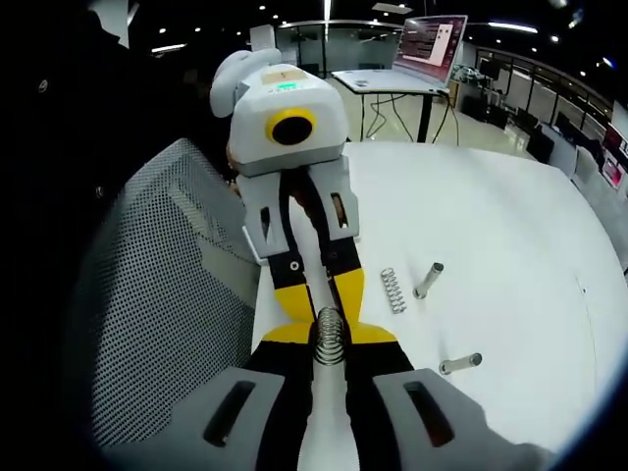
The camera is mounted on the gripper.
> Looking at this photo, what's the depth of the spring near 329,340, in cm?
11 centimetres
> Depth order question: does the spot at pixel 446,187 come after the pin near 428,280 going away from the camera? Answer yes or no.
yes
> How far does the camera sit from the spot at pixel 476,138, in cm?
232 centimetres
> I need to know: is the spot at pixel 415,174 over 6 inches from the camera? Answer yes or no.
yes
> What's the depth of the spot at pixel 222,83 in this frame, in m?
0.09 metres
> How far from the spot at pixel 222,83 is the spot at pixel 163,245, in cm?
15 centimetres
